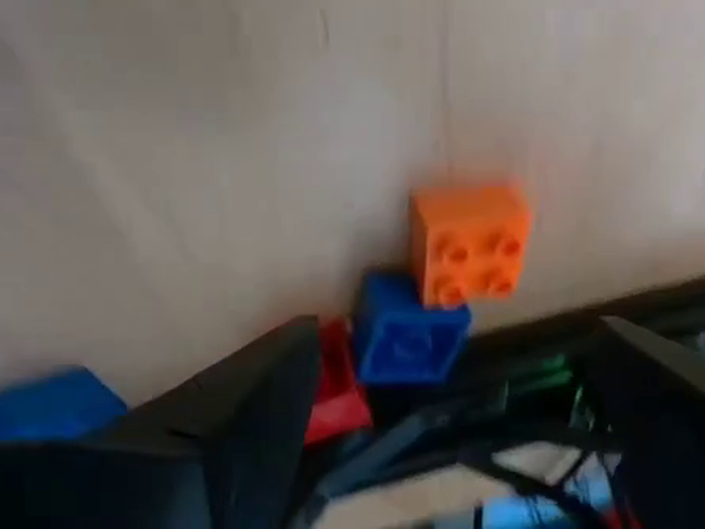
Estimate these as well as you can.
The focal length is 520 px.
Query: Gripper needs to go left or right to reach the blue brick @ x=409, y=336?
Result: Left, no doubt.
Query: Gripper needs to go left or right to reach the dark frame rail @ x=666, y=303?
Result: Right, no doubt.
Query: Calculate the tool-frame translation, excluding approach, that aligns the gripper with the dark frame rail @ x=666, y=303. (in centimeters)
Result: It's 9.5 cm to the right and 4.0 cm down in the gripper's frame.
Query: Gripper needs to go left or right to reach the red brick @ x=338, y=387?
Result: Left, no doubt.
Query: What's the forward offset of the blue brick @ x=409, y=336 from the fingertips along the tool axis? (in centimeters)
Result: Roughly 4.9 cm.
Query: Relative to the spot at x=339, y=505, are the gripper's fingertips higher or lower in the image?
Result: The gripper's fingertips are higher in the image.
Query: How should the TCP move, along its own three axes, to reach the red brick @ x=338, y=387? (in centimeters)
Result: The hand-frame displacement from the fingertips to the red brick @ x=338, y=387 is 3.3 cm to the left, 4.4 cm down and 4.2 cm forward.
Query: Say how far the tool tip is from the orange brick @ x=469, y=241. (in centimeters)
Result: I'd put it at 4.3 cm.
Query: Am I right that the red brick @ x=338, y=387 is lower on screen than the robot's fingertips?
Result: Yep.
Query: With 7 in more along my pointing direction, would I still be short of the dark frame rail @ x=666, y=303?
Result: nope
